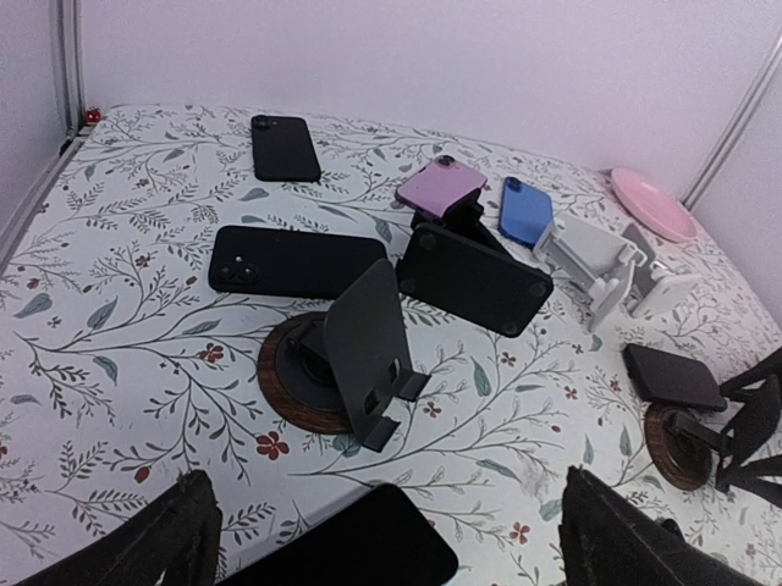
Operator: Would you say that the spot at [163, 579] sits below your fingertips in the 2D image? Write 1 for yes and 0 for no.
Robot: 1
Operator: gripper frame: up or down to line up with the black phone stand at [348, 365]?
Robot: down
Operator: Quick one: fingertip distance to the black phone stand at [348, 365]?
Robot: approximately 12.5 centimetres
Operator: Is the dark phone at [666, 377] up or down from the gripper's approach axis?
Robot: down
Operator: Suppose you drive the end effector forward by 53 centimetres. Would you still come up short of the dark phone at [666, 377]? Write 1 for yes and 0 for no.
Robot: 0
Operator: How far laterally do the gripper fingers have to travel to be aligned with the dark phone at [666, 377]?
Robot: 27.7 centimetres to the right
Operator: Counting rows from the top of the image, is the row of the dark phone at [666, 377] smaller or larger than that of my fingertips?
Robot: smaller
